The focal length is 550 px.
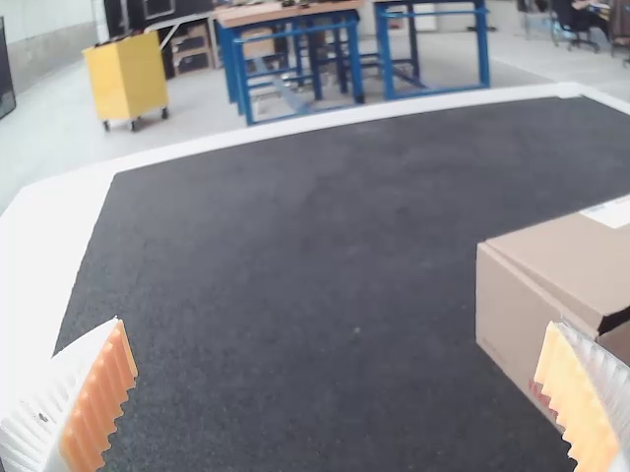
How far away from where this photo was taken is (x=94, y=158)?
11.981 ft

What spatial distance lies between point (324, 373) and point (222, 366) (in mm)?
84

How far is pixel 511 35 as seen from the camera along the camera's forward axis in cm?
653.8

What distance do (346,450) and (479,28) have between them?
3242mm

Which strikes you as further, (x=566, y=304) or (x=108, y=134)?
(x=108, y=134)

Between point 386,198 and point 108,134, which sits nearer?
point 386,198

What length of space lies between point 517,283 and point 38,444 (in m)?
0.301

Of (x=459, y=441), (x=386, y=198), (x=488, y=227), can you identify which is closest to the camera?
(x=459, y=441)

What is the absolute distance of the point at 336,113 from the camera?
1.075 metres

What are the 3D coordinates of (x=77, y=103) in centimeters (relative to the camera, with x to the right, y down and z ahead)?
(-340.4, -184.4, 606.2)

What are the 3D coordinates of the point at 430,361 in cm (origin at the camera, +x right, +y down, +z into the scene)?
(6.9, 8.8, 40.0)

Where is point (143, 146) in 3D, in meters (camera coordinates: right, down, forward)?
(-1.449, -0.736, 3.725)

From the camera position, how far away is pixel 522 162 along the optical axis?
0.744m

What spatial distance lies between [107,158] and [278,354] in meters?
3.625

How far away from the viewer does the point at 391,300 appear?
1.569 feet

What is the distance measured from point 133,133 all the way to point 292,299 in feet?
13.486

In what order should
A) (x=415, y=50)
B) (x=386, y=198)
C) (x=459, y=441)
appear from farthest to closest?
(x=415, y=50) > (x=386, y=198) > (x=459, y=441)

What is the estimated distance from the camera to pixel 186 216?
69.9 centimetres

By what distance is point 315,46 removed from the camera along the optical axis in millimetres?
3805

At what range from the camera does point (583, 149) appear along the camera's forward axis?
0.772 meters

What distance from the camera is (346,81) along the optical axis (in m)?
4.234

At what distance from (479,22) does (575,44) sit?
3.573 m

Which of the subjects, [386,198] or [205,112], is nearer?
[386,198]
